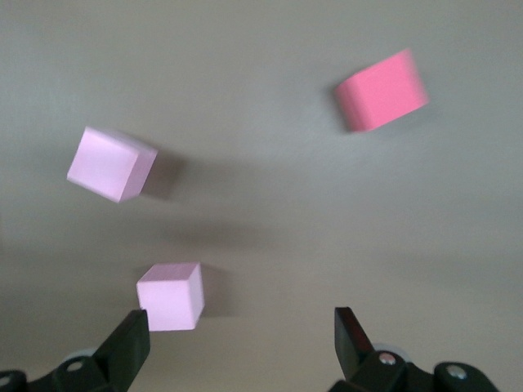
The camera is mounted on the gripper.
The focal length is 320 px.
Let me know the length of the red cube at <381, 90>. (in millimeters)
104 mm

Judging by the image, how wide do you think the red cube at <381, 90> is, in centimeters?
6.0 cm

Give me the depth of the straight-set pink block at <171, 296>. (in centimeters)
36.0 cm

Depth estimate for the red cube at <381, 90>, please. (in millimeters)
324 mm

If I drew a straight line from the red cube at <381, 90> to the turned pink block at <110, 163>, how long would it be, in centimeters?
30.1 cm

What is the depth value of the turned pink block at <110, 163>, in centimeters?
35.0 cm

